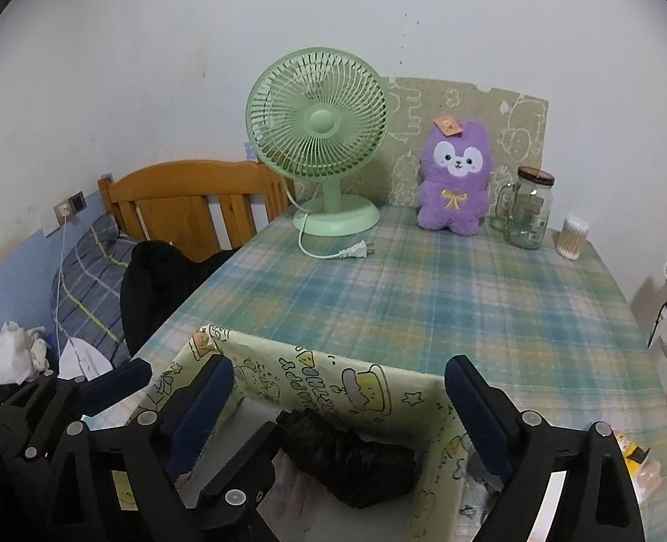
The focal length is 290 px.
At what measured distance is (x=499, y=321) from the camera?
0.310 meters

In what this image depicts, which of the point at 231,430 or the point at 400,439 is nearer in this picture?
the point at 400,439

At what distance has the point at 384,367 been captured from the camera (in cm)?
16.4

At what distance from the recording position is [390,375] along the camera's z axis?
0.529 ft

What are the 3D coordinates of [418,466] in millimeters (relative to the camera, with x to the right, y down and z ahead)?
(64, 147, 173)

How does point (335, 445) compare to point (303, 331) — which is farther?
point (303, 331)

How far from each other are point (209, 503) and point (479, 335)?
316mm

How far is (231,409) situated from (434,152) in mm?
497

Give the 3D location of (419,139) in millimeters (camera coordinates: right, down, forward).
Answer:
(172, -268, 520)

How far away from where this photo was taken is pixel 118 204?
948 millimetres

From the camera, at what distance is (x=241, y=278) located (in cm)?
42.5

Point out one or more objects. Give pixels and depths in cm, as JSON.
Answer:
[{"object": "box", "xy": [378, 388], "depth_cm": 16.7}]

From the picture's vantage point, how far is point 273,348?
0.184 meters

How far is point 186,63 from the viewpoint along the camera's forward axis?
1.789 ft

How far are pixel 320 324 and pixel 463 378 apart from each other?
0.836 feet

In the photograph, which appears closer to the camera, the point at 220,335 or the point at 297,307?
the point at 220,335

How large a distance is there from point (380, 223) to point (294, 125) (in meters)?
0.256

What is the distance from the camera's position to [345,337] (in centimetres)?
31.6
